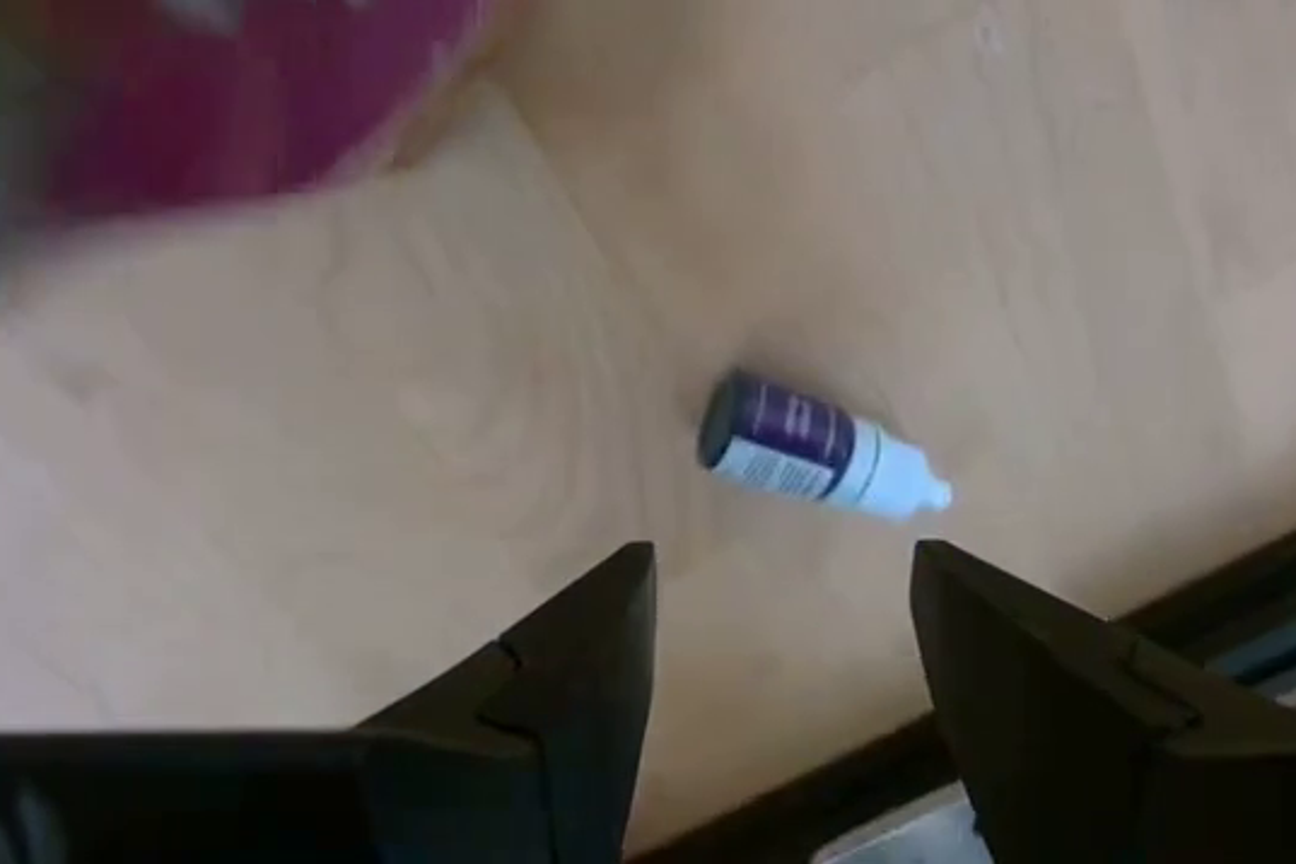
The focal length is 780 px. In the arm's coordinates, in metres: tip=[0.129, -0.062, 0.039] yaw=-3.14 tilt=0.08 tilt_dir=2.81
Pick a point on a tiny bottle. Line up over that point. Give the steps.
Tiny bottle: at (785, 445)
Spot straight below the gripper: (747, 466)
Gap right in the image ~ 0.007 m
Gap up in the image ~ 0.004 m
Image right, in the arm's axes = (cos(yaw), sin(yaw)) = (cos(-3.14), sin(-3.14)) = (-1.000, -0.002)
Image up, in the arm's axes = (-sin(yaw), cos(yaw)) = (0.002, -1.000)
Move = gap right * image right + gap up * image up = 0.007 * (-1.000, -0.002) + 0.004 * (0.002, -1.000) = (-0.007, -0.004) m
New position = tip + move = (0.129, -0.062) + (-0.007, -0.004) = (0.122, -0.066) m
Length of the move = sqrt((-0.007)**2 + (-0.004)**2) = 0.008 m
Lined up to begin with (within 0.02 m)? 0.008 < 0.02, so yes
